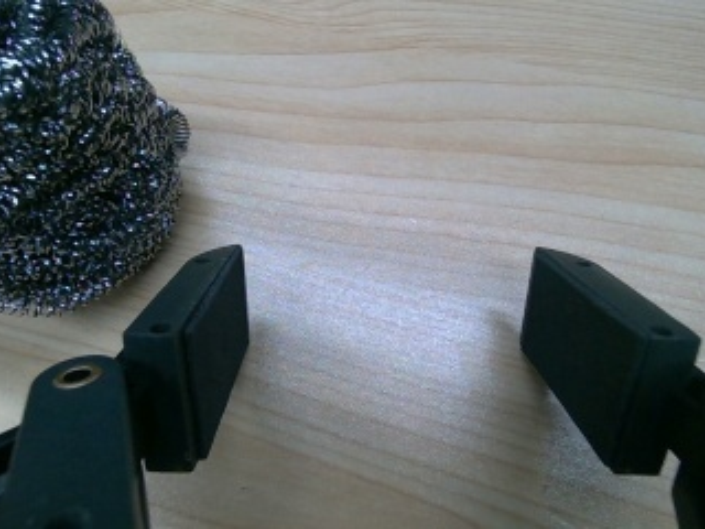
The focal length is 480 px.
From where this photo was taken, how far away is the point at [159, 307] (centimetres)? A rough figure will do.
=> 7 cm from the camera.
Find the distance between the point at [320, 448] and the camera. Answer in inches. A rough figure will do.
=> The camera is 4 in from the point at [320, 448].
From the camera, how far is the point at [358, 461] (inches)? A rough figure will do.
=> 4 in from the camera.
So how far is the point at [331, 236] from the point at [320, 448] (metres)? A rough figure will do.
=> My estimate is 0.05 m.
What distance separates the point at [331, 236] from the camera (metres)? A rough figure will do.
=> 0.12 m or so.
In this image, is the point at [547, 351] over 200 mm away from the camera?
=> No
